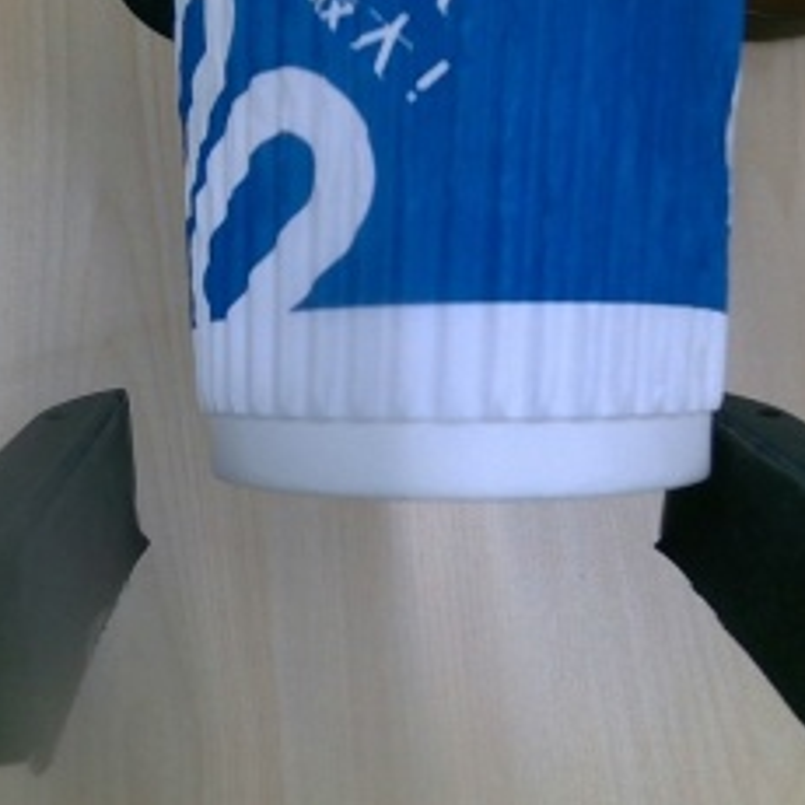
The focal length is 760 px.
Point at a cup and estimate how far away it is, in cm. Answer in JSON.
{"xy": [460, 120], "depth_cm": 6.7}
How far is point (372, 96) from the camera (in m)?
0.067
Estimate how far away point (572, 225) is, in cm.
6.9
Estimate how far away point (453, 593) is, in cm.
19.8
